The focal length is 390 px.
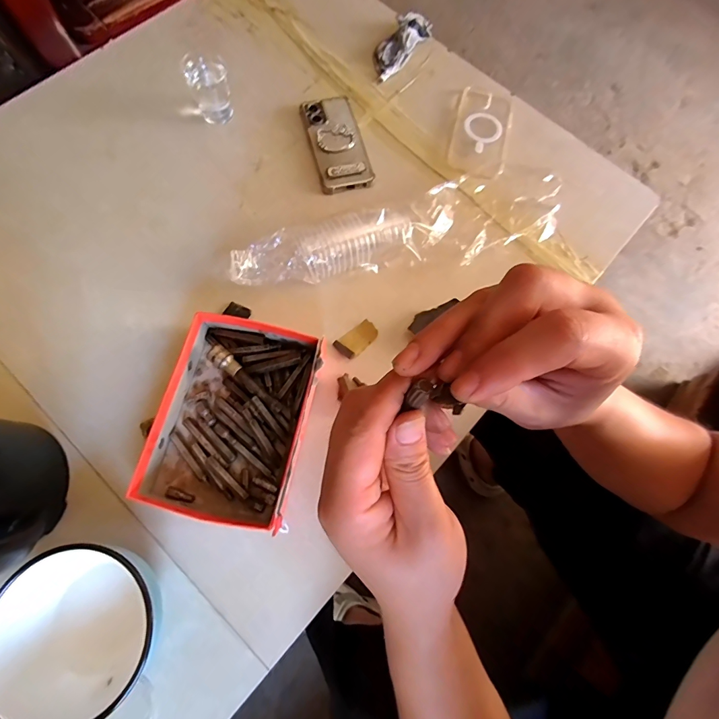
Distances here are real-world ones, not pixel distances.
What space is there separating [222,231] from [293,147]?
16.9 cm

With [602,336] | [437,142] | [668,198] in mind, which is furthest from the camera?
[668,198]

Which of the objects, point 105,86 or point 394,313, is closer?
point 394,313

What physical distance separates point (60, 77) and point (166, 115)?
163mm

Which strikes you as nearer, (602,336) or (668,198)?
(602,336)

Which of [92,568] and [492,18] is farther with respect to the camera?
[492,18]

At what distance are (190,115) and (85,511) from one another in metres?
0.559

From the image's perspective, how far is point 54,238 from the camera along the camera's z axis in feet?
1.679

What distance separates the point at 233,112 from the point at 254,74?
3.04 inches

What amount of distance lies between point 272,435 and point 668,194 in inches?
51.10

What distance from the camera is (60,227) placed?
0.520 metres

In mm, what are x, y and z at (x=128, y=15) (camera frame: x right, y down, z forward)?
(-506, -755, 862)

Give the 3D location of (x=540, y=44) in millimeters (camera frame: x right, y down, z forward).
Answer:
(599, -1043, 1301)

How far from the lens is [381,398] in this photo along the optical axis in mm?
172

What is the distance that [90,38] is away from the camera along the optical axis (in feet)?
2.752

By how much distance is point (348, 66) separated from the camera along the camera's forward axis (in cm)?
62.3

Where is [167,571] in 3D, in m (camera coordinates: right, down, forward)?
(-0.197, 0.218, 0.404)

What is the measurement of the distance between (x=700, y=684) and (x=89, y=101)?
0.920m

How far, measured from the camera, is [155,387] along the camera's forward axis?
465 mm

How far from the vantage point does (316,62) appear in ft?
2.061

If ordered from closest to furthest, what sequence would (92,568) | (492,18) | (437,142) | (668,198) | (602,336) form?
(602,336)
(92,568)
(437,142)
(668,198)
(492,18)

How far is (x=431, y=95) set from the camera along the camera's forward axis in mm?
620

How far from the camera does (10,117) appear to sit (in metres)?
0.559
